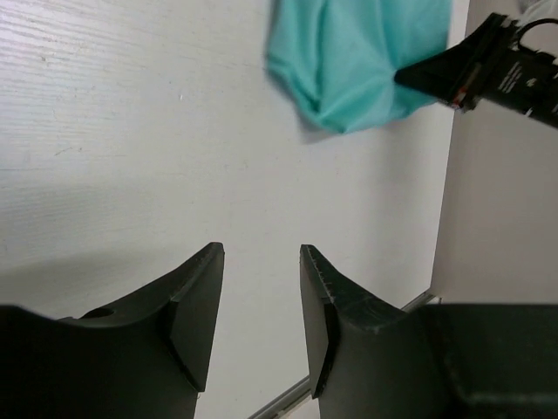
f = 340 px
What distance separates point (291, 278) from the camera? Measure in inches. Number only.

15.8

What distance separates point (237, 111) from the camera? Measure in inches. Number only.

11.9

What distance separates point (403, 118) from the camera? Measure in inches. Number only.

19.1

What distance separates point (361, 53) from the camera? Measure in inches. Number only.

15.0

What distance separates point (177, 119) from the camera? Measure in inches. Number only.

10.4

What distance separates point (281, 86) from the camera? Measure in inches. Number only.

13.1

